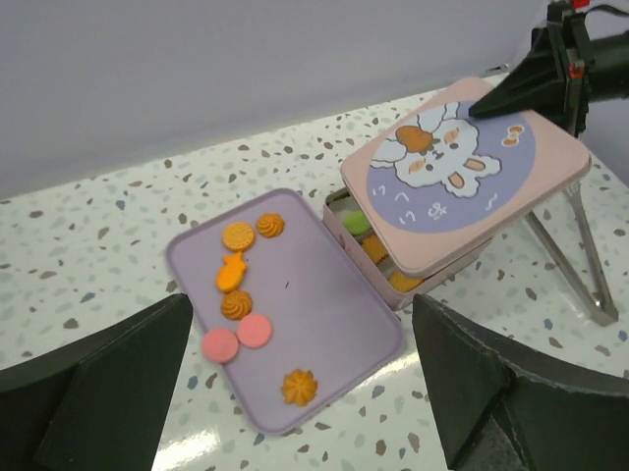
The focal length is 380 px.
Query: Depth to the pink lid at pixel (462, 177), please. A rough figure will do.
Result: 352mm.
Query: distance from camera to the smooth lilac tray at pixel (325, 304)? A rough figure will do.
Result: 517mm.
Query: For the spot at (511, 291) and the spot at (43, 367), how much farther from the camera is the first? A rough figure will do.
Result: 461mm.
Query: How far would I have to move to get from the spot at (300, 205) to the smooth lilac tray at pixel (325, 304) in a straight line? A rough figure will do.
Result: 168mm.
Query: Does the camera see the spot at (525, 414) at a greater distance than the spot at (279, 401)?
Result: No.
